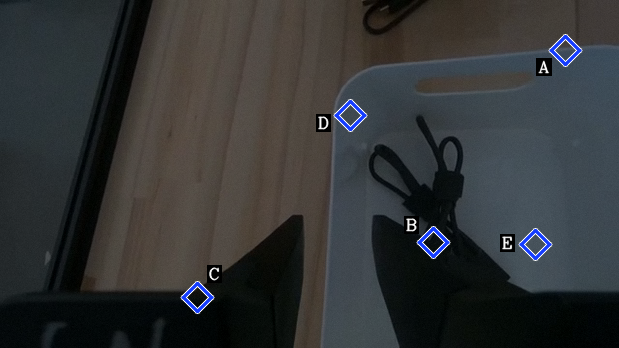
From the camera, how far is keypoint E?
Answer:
~0.189 m
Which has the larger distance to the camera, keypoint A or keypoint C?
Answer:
keypoint A
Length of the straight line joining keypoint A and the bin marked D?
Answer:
~0.102 m
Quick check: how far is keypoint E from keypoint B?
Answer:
~0.062 m
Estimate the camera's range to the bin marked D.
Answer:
~0.178 m
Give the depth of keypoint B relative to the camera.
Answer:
~0.191 m
